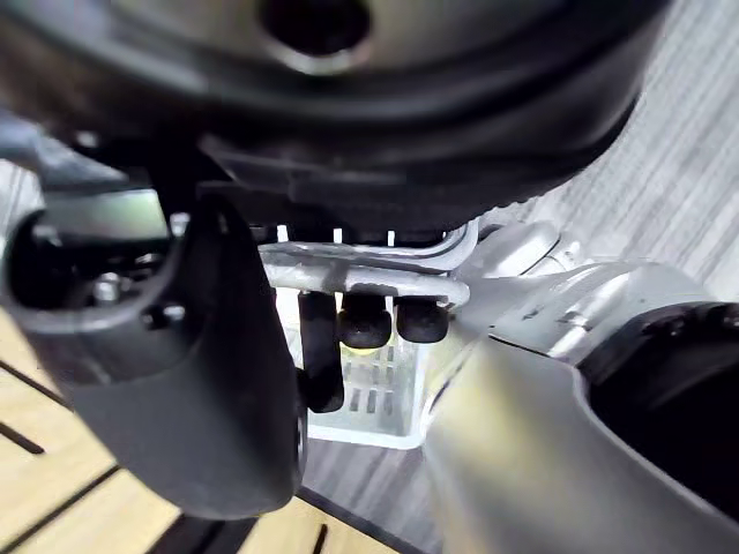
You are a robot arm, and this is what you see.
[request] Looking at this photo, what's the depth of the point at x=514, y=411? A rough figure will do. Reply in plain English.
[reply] Along the camera's viewing axis, the point at x=514, y=411 is 0.15 m out.
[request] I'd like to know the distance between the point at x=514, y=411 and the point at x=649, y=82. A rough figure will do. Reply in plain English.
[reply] The vector from the point at x=514, y=411 to the point at x=649, y=82 has a length of 0.72 m.
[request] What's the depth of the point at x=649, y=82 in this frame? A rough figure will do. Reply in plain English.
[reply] The depth of the point at x=649, y=82 is 0.59 m.
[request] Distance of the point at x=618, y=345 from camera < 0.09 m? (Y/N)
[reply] N.
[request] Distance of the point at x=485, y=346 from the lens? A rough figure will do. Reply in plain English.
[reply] The image puts the point at x=485, y=346 at a depth of 0.19 m.
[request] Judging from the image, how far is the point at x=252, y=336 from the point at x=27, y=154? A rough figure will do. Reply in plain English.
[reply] Between the point at x=252, y=336 and the point at x=27, y=154, the distance is 0.04 m.
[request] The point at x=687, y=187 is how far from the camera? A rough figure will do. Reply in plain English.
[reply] The point at x=687, y=187 lies at roughly 0.60 m from the camera.
